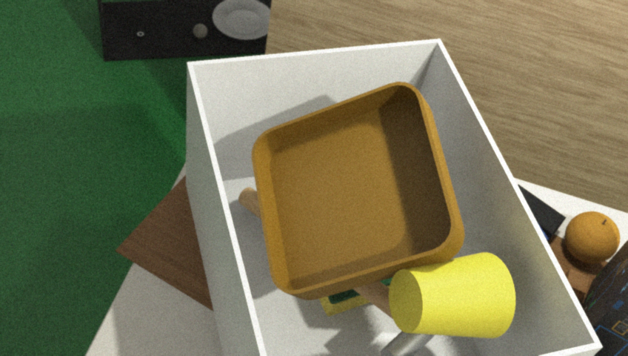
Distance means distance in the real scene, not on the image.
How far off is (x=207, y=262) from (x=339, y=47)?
0.596 m

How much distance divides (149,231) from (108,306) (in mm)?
747

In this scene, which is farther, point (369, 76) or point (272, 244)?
point (369, 76)

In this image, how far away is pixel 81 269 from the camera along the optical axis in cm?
165.7

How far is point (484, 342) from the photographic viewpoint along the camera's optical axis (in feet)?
2.882

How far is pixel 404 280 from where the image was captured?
2.431 feet

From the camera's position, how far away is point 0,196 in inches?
68.50

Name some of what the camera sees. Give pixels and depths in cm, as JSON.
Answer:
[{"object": "tray", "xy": [355, 193], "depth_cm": 81.5}]

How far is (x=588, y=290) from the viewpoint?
0.974 m

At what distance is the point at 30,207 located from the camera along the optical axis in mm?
1735

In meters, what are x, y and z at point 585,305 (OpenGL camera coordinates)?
(0.336, -0.158, -0.935)

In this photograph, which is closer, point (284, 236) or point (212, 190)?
point (212, 190)

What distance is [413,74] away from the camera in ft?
3.038

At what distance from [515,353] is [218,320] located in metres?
0.329

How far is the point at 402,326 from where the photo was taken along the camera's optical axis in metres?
0.744

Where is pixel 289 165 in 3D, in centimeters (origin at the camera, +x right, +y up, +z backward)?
(-2.8, 1.4, -85.9)

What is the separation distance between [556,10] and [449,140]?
40.4 centimetres
